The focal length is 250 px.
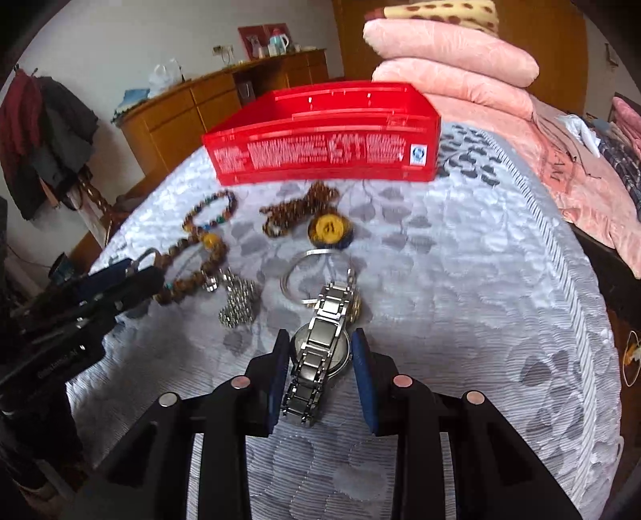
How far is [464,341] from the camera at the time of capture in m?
0.120

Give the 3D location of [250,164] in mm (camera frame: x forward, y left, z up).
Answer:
(237, 74, 115)

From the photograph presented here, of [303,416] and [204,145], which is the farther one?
[204,145]

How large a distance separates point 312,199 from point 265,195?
61 millimetres

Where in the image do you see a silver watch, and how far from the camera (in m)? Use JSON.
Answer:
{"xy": [317, 360], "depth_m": 0.110}

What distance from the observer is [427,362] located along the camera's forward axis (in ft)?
0.385

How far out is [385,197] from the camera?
8.22 inches

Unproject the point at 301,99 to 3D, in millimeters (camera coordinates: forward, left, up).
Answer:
(354, 34, 306)

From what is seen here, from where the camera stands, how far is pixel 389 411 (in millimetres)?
64

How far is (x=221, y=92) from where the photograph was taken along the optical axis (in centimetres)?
130.5

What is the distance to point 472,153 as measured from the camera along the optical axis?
25.1 centimetres

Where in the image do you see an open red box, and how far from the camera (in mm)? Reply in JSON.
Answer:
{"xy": [321, 136], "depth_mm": 201}

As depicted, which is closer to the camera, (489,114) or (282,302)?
(282,302)

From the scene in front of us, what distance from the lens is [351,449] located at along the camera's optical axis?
0.096 meters

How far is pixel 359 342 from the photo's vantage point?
0.104 meters

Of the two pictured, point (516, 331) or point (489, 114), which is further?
point (489, 114)

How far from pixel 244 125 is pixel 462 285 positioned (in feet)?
1.100

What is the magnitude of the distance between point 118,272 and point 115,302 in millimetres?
68

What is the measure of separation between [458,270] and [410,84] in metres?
0.330
